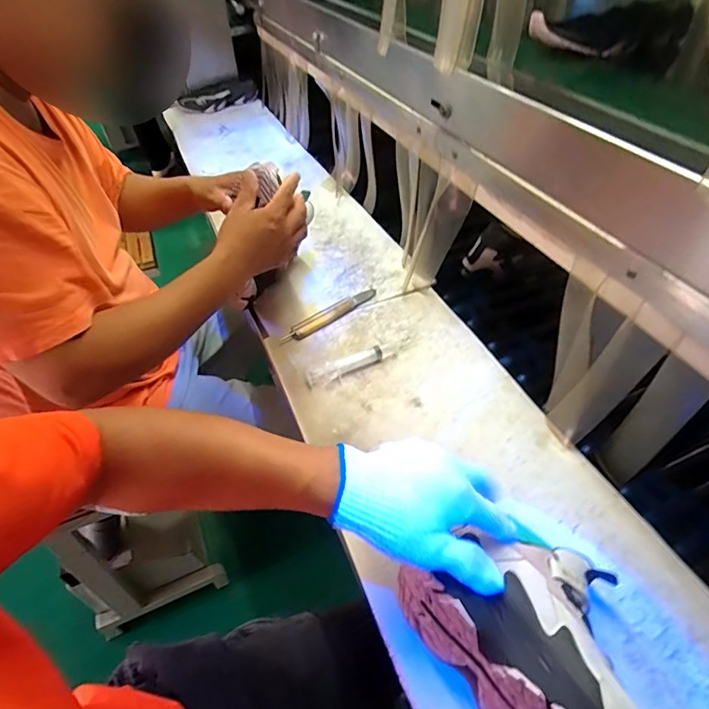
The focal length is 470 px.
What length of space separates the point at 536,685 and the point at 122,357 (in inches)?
19.73

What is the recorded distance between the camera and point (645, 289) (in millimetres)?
430

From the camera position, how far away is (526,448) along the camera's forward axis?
57.5 centimetres

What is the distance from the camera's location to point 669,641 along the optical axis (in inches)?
16.74

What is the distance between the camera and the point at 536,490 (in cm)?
53.8

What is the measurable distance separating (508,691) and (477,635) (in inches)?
1.61

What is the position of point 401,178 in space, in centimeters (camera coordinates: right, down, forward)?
(8.3, -31.6, 84.3)

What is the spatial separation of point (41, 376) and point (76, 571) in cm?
55.4

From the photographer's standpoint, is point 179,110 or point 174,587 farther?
point 179,110

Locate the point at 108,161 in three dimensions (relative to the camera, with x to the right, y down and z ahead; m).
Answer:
(-0.401, -0.314, 0.766)

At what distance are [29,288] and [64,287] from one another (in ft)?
0.10

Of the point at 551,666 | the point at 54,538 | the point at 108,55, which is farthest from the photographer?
the point at 54,538

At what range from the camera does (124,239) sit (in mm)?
1285

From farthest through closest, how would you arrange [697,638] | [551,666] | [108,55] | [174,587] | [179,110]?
[179,110] → [174,587] → [697,638] → [108,55] → [551,666]

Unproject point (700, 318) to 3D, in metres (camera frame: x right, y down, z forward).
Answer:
(0.290, -0.030, 0.394)

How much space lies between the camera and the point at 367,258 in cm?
88.6

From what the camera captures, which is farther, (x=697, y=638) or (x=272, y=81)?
(x=272, y=81)

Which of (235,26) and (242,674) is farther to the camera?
(235,26)

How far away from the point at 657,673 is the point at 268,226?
2.013 ft

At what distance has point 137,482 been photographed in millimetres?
396

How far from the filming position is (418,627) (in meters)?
0.43

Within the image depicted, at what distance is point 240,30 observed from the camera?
1571 mm

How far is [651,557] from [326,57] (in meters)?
1.05
